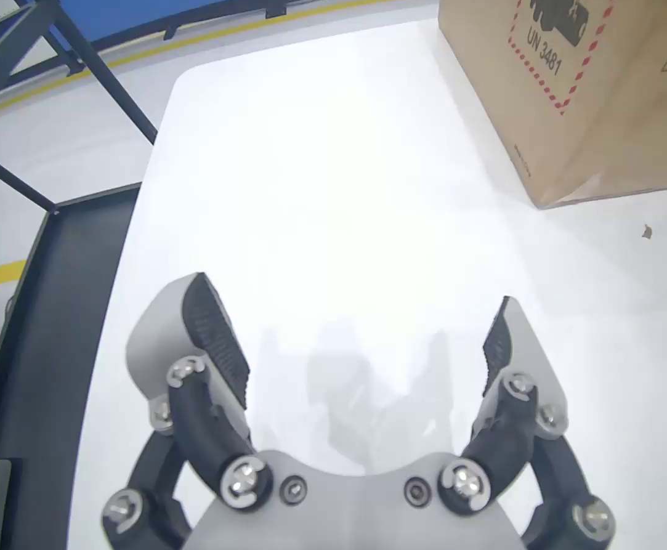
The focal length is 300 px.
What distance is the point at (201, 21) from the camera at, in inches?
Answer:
Roughly 77.3 inches.
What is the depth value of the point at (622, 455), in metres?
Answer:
I'd say 0.136 metres.
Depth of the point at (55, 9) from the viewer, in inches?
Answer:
15.1 inches from the camera.
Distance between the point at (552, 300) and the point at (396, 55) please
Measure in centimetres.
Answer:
Roughly 32.1 centimetres in a straight line.
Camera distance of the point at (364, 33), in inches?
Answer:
I'd say 14.6 inches.
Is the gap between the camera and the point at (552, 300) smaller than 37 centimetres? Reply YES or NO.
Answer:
YES
